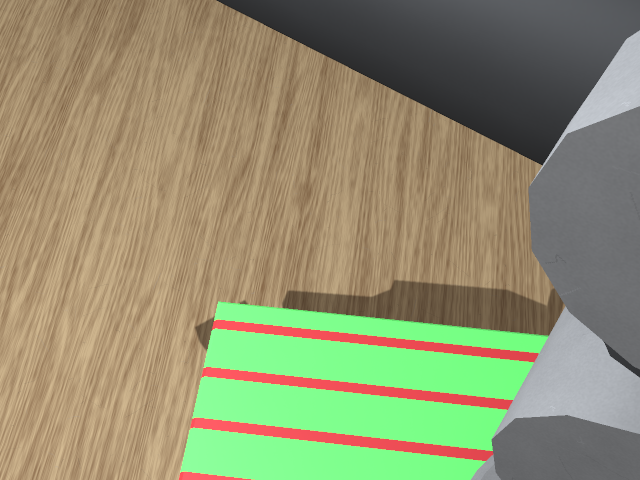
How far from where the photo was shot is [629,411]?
9.52 inches

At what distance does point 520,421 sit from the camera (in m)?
0.26

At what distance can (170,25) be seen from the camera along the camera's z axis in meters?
1.63

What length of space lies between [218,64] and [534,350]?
1.16m

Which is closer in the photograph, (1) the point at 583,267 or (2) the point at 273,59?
(1) the point at 583,267

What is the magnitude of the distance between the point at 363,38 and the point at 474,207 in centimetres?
118.6

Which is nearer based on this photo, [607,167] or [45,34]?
[607,167]

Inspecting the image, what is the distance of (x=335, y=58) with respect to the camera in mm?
253

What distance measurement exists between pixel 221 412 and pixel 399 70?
0.28 meters

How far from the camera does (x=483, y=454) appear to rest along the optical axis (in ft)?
1.53

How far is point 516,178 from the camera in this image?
56.40 inches

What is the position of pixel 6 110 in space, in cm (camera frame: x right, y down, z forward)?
(-48.2, -19.9, 152.2)

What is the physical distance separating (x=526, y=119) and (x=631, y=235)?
0.04 metres

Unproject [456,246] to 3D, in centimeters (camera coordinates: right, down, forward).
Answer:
(18.8, 0.9, 136.3)

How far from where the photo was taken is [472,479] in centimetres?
42.7

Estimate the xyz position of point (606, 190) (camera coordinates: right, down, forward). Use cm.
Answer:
(5.3, -0.9, 18.3)

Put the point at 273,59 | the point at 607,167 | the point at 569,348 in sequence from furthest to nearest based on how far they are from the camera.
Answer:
1. the point at 273,59
2. the point at 569,348
3. the point at 607,167

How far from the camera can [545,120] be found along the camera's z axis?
0.687 ft

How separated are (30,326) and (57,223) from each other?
169 mm

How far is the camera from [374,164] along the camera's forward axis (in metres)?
1.45

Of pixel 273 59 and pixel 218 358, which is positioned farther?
pixel 273 59

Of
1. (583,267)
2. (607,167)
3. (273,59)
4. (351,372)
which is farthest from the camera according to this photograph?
(273,59)

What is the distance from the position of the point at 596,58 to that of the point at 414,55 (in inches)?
1.77
